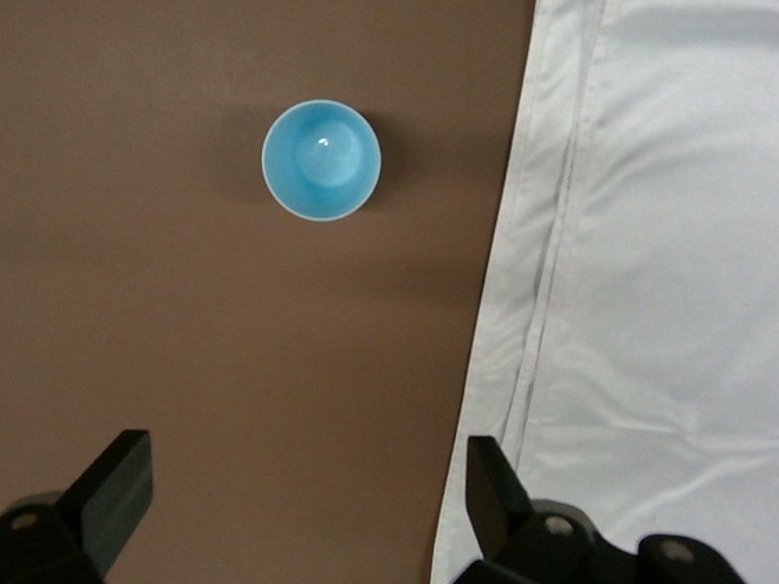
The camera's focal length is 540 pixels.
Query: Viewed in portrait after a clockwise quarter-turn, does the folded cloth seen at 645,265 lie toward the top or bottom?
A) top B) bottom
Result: B
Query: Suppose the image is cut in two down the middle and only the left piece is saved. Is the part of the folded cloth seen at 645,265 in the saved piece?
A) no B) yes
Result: A
